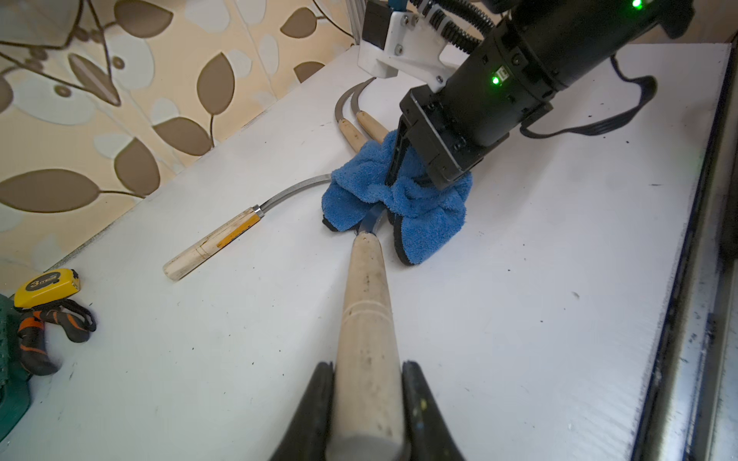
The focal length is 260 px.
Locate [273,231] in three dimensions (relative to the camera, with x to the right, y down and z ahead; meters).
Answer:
(-0.126, 0.003, 0.342)

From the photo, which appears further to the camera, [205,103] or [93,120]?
[205,103]

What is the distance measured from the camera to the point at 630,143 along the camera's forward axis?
0.276 meters

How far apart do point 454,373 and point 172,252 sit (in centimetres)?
40.1

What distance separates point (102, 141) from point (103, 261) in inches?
7.99

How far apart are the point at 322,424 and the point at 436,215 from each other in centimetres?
21.0

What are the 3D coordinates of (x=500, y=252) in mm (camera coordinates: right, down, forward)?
(123, 21, 240)

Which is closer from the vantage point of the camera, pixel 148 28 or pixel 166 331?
pixel 166 331

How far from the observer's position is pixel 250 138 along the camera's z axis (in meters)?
0.539

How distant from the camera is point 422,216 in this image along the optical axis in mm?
256

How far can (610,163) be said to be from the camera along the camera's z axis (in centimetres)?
26.7

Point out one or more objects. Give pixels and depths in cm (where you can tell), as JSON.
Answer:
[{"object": "pale wooden sickle handle", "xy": [365, 311]}, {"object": "bunched blue microfibre cloth", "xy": [423, 215], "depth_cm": 25.6}]

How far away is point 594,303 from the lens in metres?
0.197

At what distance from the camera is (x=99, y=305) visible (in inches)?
13.66

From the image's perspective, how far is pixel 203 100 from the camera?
0.538 meters

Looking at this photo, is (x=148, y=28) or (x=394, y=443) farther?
(x=148, y=28)

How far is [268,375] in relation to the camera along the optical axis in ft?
0.752

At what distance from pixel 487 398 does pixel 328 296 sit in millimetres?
155
